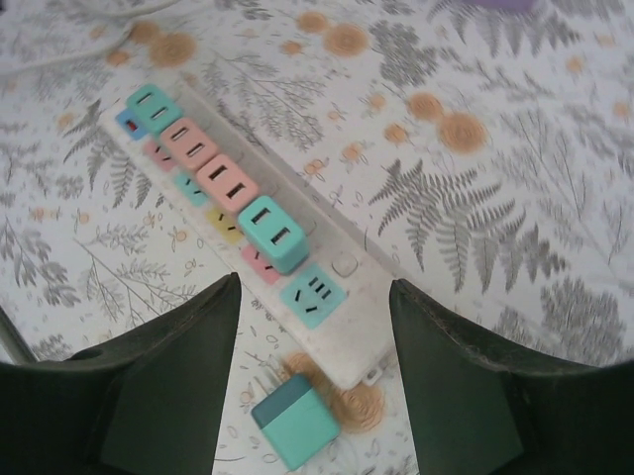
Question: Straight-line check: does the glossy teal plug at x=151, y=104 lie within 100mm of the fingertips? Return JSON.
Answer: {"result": false}

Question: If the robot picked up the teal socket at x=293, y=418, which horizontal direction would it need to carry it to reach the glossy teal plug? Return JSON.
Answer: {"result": "left"}

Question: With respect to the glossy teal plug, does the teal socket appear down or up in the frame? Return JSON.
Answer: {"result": "down"}

